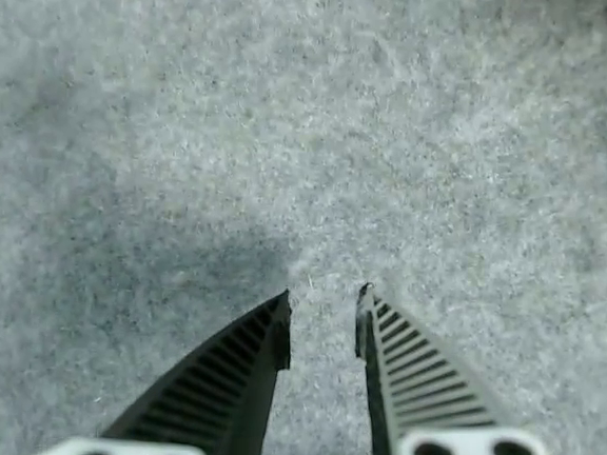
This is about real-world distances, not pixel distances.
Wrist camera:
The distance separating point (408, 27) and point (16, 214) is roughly 16.8 centimeters.
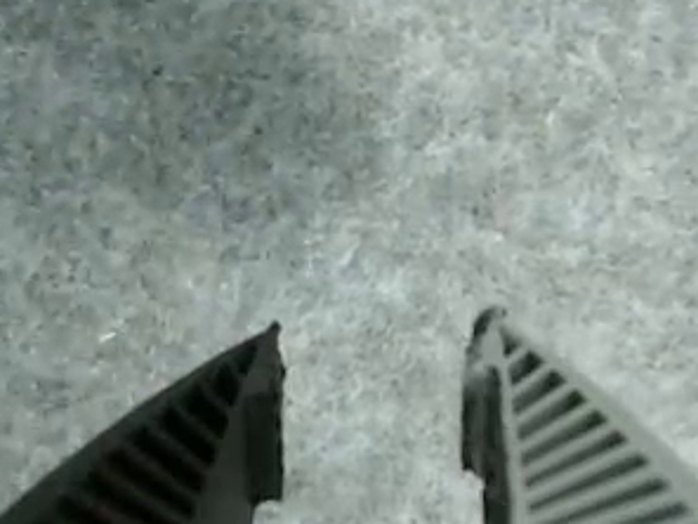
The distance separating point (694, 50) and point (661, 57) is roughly 0.5 centimeters.
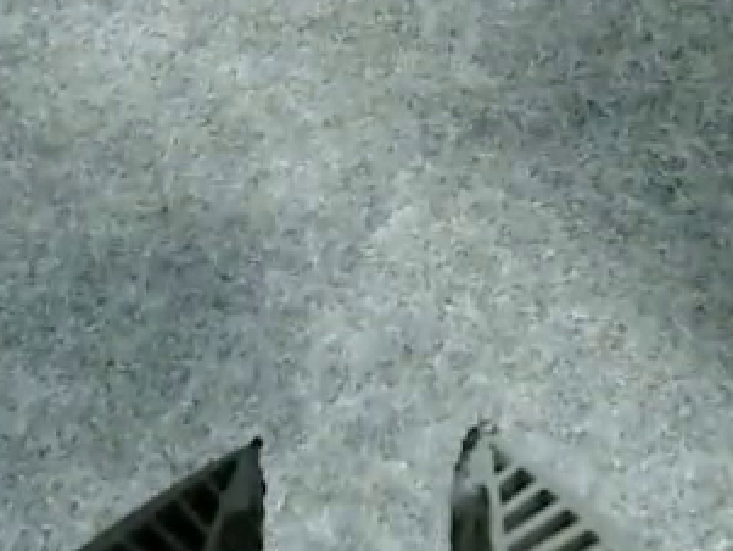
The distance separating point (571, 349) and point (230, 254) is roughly 6.7 centimeters.
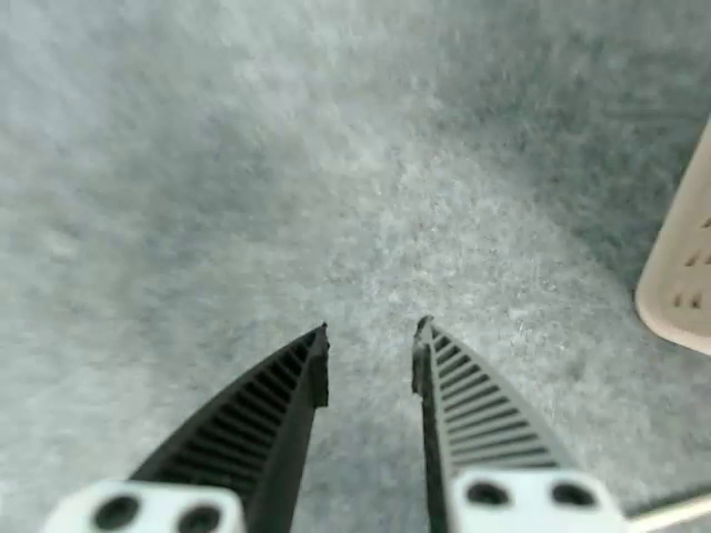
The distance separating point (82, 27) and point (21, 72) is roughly 4.4 centimeters.
